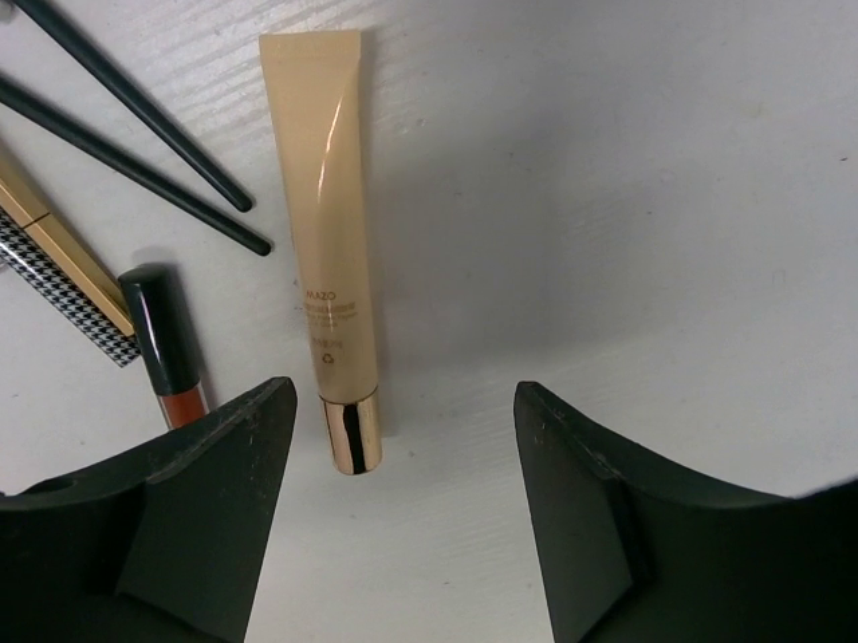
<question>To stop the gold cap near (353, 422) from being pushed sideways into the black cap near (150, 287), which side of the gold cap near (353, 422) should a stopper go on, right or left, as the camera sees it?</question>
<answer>Left.</answer>
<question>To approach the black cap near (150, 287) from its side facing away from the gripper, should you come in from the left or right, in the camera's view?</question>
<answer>Left.</answer>
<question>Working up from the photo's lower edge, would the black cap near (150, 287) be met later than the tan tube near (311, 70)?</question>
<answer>No.</answer>
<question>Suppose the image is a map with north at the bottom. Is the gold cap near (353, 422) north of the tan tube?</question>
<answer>Yes.</answer>
